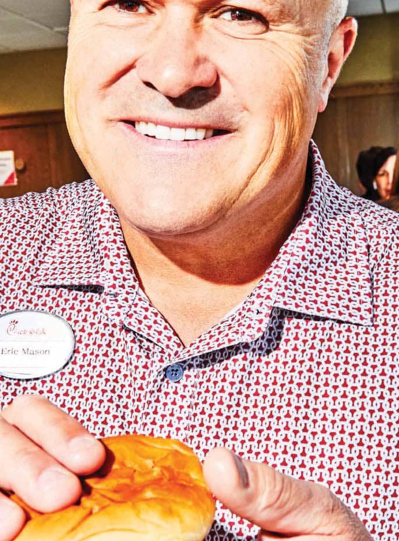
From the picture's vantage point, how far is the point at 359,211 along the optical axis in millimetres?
1378

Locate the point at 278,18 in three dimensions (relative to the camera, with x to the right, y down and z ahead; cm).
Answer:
(10, -32, 118)

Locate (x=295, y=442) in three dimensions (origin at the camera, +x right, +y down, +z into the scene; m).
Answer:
(0.12, 0.21, 1.07)

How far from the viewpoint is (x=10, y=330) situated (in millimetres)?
1209

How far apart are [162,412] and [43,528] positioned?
0.39m

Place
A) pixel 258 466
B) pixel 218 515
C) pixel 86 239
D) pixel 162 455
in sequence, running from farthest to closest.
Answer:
pixel 86 239, pixel 218 515, pixel 162 455, pixel 258 466

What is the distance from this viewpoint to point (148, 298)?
4.02ft

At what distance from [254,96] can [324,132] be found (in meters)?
8.95

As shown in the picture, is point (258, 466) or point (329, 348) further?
point (329, 348)

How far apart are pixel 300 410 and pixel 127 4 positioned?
57 centimetres

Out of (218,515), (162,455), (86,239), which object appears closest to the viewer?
(162,455)

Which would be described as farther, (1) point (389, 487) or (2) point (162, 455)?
(1) point (389, 487)

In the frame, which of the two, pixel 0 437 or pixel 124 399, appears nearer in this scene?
pixel 0 437

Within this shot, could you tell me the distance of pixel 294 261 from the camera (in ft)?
3.92

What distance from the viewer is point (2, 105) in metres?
10.8

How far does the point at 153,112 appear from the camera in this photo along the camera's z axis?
1.16 meters

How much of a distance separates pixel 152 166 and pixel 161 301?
208 mm

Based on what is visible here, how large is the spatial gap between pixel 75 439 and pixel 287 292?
0.44 metres

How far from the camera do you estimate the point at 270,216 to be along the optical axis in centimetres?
124

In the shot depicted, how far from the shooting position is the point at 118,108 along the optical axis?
3.90 feet

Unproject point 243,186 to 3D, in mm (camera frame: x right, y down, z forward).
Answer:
(55, -106, 1145)

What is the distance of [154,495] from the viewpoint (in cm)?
75

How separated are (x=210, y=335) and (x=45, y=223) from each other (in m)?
0.40
